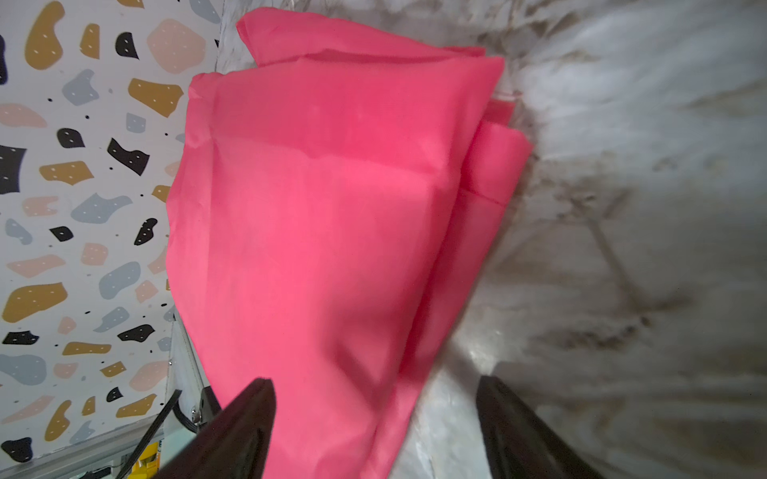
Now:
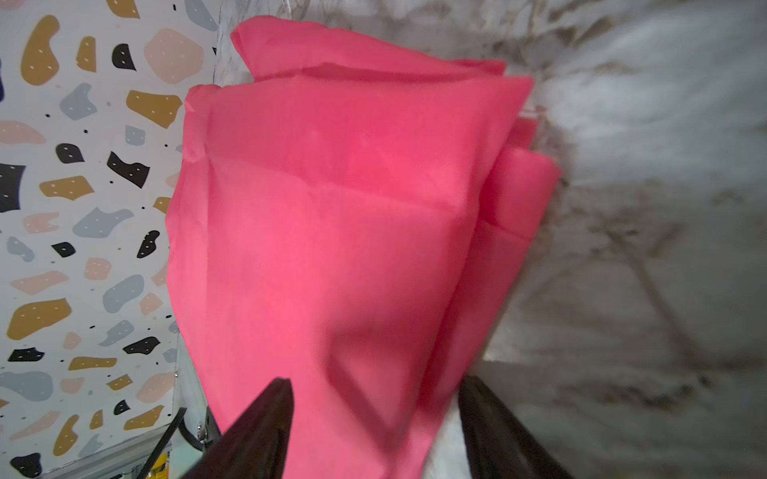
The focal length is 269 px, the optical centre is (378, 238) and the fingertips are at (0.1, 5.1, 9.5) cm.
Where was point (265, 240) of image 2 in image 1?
[266, 213]
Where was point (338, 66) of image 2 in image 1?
[338, 51]
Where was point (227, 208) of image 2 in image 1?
[231, 185]
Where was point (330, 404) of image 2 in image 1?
[323, 372]
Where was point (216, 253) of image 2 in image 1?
[217, 230]
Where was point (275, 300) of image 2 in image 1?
[274, 269]
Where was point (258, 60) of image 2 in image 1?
[262, 48]
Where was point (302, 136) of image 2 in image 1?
[304, 113]
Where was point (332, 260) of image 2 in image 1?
[328, 226]
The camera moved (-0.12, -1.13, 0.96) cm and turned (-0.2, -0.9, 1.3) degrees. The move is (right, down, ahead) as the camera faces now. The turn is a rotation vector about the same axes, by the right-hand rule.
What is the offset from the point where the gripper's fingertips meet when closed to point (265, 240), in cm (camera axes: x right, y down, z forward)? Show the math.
Match in image 1: (266, 213)
Lens distortion: small
Corrected for the turn = (266, 213) rotated by (0.2, 0.9, -1.3) degrees = (270, 215)
Parallax in y = 215 - 240 = -25 px
Pixels from centre = 215 - 238 = -23 px
Depth = (focal length * move down - pixels from centre * move ahead) / parallax = (269 * (-1.13) - (-23) * 0.96) / (-25) = (-303.97 - (-22.08)) / (-25) = -281.89 / (-25) = 11.3 cm
Right of the camera = (x - centre x) * depth / focal length = (265 - 378) * 11.3 / 269 = -4.7 cm
Down from the camera = (y - centre y) * depth / focal length = (240 - 238) * 11.3 / 269 = 0.1 cm
Offset = (right, down, depth) - fingertips = (-4.7, 0.1, 11.3) - (0.1, 5.1, 9.5) = (-4.8, -5.0, 1.8) cm
If I closed now, would that point be between the fingertips? no
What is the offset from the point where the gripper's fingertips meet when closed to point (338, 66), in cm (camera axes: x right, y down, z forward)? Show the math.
Match in image 1: (338, 51)
Lens distortion: small, but non-square pixels can throw off triangulation
Depth: about 9.9 cm
Right of the camera: about -1.4 cm
Down from the camera: about -5.9 cm
Offset = (right, down, depth) - fingertips = (-1.4, -5.9, 9.9) - (0.1, 5.1, 9.5) = (-1.5, -11.0, 0.4) cm
If I closed now, would that point be between the fingertips? no
